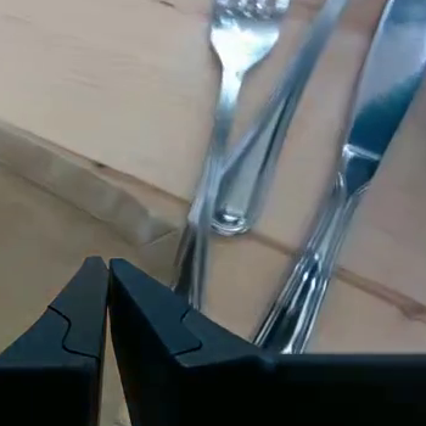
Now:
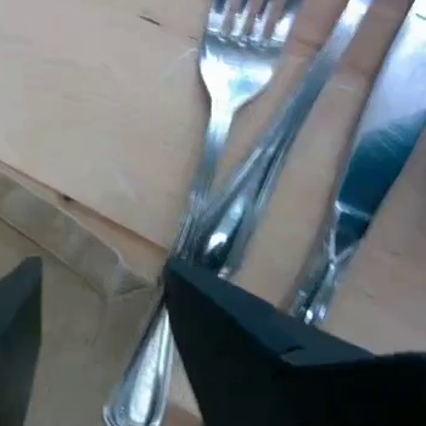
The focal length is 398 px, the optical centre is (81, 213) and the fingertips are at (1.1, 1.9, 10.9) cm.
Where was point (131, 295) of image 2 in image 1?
[161, 239]
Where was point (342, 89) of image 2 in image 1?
[345, 44]
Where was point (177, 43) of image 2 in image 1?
[190, 20]
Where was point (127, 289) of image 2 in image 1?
[157, 235]
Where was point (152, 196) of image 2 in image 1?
[174, 154]
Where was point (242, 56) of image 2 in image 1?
[249, 24]
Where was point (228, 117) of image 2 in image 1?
[238, 79]
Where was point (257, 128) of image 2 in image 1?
[267, 86]
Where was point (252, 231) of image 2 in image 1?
[266, 181]
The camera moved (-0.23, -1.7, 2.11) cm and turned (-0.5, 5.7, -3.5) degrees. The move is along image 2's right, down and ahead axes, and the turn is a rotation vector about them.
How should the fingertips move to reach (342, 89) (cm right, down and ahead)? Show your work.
In image 1: (345, 44)
Lens distortion: small
Without the rotation = (345, 44) rotated by (0.5, -5.7, 3.5) degrees = (301, 64)
Parallax in x = 301 - 342 = -41 px
Pixels from centre = 301 - 81 = 220 px
Depth = (focal length * move right - pixels from centre * move ahead) / parallax = (398 * (-0.23) - 220 * 2.11) / (-41) = (-91.54 - 464.2) / (-41) = -555.74 / (-41) = 13.6 cm
Right of the camera ≈ 9.1 cm
Down from the camera ≈ -4.3 cm
Offset = (right, down, depth) - fingertips = (9.1, -4.3, 13.6) - (1.1, 1.9, 10.9) = (8.0, -6.2, 2.7) cm
Between the fingers? no
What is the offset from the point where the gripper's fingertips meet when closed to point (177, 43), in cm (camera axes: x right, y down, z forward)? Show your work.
In image 1: (190, 20)
Lens distortion: small, but there's too little parallax to triangulate reliably
Estimated depth ≈ 14.6 cm
Right of the camera = (x - centre x) * depth / focal length = (177 - 81) * 14.6 / 398 = 3.5 cm
Down from the camera = (y - centre y) * depth / focal length = (43 - 213) * 14.6 / 398 = -6.2 cm
Offset = (right, down, depth) - fingertips = (3.5, -6.2, 14.6) - (1.1, 1.9, 10.9) = (2.4, -8.1, 3.7) cm
Between the fingers? no
